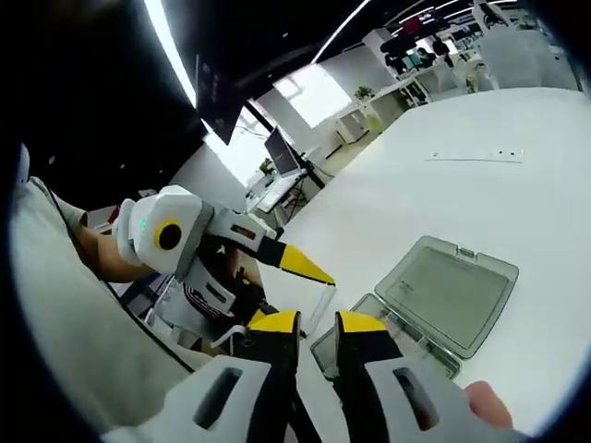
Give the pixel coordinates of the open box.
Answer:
(391, 326)

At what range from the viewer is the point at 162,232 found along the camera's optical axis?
0.115 m

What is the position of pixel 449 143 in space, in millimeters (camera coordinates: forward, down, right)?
(423, -235, 400)

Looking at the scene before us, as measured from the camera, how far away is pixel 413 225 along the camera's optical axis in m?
0.336

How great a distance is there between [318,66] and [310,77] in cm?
45.4

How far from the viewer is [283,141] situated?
0.853 metres

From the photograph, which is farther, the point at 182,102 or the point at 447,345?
the point at 182,102

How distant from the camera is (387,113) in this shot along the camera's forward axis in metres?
3.237

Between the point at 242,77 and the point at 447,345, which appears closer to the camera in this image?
the point at 447,345

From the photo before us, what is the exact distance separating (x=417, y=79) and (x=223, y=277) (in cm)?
230.3

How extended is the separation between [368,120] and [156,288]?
15.013 feet

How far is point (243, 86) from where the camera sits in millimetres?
3278

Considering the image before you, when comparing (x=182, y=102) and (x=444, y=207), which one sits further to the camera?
(x=182, y=102)

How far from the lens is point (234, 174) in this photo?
405.4 cm

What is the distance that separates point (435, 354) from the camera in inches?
5.96

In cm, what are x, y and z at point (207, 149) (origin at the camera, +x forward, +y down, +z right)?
(378.0, -171.7, -237.0)

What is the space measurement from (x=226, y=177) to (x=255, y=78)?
7.826ft

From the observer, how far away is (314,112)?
4309mm

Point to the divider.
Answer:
(318, 309)
